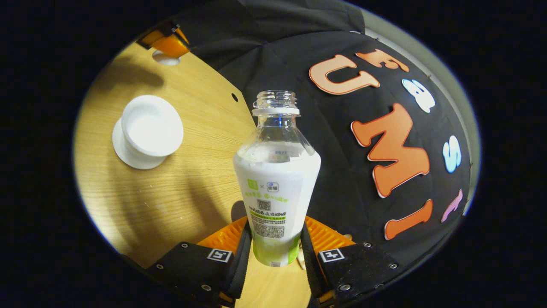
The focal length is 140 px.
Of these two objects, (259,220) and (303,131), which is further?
(303,131)

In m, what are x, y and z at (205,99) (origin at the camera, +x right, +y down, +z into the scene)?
(-0.206, -0.197, 0.338)

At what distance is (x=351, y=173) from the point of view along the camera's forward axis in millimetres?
448

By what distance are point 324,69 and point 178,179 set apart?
0.72m

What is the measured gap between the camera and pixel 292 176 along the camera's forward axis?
68 mm

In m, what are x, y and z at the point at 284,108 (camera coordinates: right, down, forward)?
(0.006, -0.032, 0.074)

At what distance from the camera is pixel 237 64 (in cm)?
54.5

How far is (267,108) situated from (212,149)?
250mm

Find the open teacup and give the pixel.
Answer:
(149, 130)

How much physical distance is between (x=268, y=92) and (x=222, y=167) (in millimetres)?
251

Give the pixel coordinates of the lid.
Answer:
(166, 58)

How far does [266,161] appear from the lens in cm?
6.9

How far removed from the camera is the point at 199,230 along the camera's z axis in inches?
6.12

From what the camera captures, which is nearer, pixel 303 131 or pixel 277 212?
pixel 277 212

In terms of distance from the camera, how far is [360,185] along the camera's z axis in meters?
0.43

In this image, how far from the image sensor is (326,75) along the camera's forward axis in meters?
0.49

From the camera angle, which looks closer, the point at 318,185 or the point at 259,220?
the point at 259,220

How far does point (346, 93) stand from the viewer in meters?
0.46

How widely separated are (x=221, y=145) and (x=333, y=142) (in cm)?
39.0
